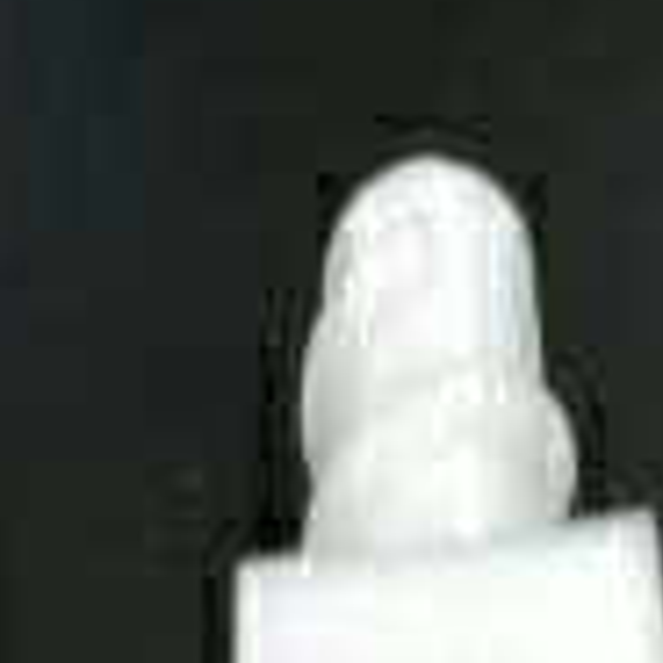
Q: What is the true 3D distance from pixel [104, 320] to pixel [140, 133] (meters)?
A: 0.016 metres
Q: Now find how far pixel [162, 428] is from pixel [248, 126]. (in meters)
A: 0.026 metres
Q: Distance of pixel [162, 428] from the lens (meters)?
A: 0.125 metres
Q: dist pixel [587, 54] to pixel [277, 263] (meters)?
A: 0.040 metres
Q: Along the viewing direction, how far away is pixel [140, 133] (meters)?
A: 0.141 metres
